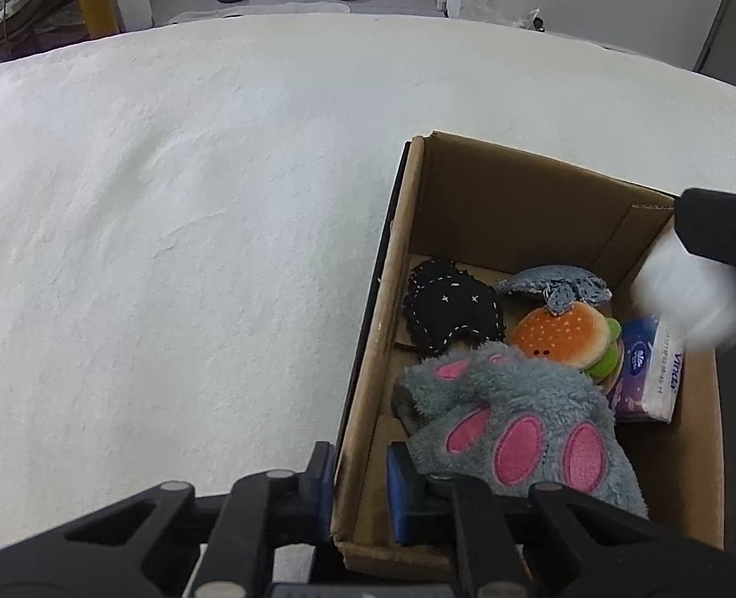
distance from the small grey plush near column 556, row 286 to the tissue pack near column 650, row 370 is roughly 7 cm
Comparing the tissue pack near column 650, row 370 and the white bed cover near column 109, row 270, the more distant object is the white bed cover.
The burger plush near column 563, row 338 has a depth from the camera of 22 cm.
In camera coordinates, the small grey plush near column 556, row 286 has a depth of 24 cm.
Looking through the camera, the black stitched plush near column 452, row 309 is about 26 cm away.
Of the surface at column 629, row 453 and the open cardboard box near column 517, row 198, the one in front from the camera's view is the surface at column 629, row 453.
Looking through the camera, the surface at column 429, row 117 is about 42 cm away.
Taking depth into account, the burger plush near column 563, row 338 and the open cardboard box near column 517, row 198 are 8 cm apart.
